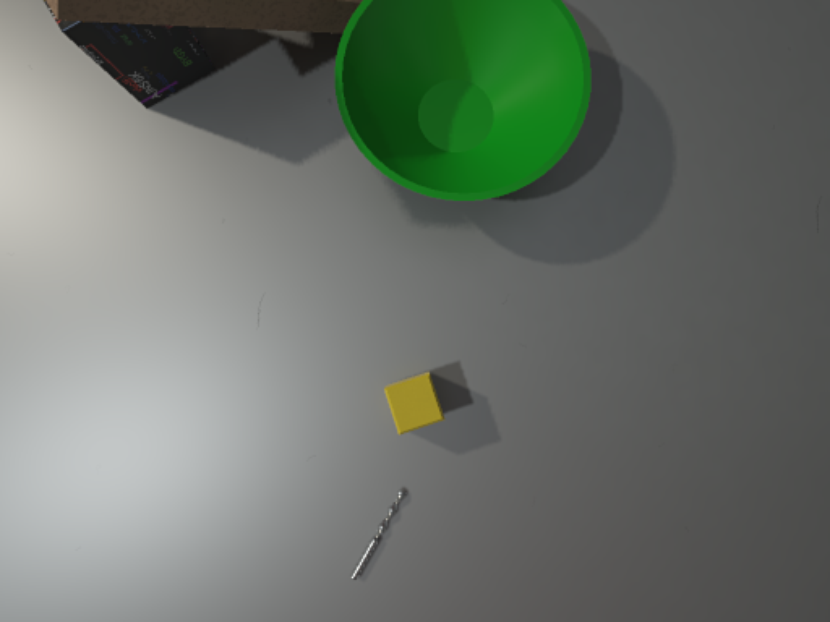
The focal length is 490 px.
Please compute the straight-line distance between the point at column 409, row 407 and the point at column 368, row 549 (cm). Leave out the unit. 8.2
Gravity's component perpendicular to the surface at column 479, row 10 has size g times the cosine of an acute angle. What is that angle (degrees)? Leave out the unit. 47
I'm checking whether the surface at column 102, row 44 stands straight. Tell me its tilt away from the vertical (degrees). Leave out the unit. 0
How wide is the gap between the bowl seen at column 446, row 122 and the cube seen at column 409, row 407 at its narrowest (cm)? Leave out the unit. 8.5
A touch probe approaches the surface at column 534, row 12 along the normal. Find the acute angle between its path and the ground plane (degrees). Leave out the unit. 39
